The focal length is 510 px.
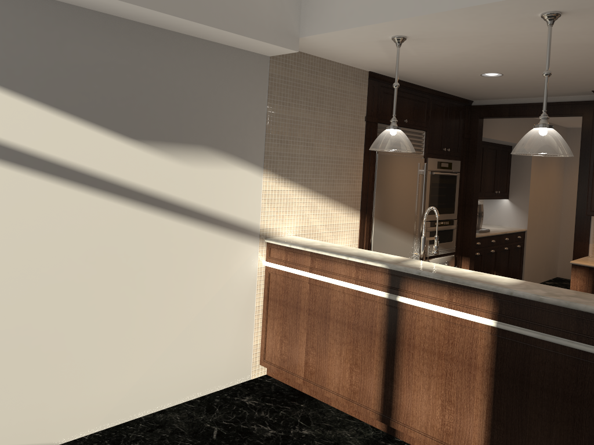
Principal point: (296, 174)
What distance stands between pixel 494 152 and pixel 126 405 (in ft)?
20.0

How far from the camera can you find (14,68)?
2.65 metres

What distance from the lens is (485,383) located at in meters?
2.76

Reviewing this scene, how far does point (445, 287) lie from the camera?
2926 millimetres

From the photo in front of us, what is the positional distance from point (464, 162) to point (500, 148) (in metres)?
1.71

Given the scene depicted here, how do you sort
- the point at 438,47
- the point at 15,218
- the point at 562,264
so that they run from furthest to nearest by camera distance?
the point at 562,264, the point at 438,47, the point at 15,218

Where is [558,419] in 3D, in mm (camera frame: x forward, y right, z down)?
(2500, 1276, 1201)

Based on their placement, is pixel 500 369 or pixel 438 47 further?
pixel 438 47

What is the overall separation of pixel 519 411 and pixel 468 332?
1.44 ft

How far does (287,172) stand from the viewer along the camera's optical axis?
4104mm

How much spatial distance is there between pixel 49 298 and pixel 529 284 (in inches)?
104

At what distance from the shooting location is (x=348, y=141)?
464 centimetres

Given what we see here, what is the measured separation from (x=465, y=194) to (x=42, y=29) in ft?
16.7

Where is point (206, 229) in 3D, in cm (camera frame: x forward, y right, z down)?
(357, -63, 39)

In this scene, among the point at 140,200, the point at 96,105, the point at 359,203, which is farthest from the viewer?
the point at 359,203

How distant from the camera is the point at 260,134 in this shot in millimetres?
3882

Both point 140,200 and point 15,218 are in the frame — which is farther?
point 140,200

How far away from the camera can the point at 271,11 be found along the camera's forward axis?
349 cm

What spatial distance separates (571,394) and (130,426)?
2.50m

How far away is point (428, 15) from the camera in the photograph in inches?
118

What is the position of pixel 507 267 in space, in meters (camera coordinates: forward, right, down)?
(7.39, 3.04, 1.35)

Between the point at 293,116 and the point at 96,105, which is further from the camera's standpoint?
the point at 293,116

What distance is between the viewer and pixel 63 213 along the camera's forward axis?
2866 millimetres
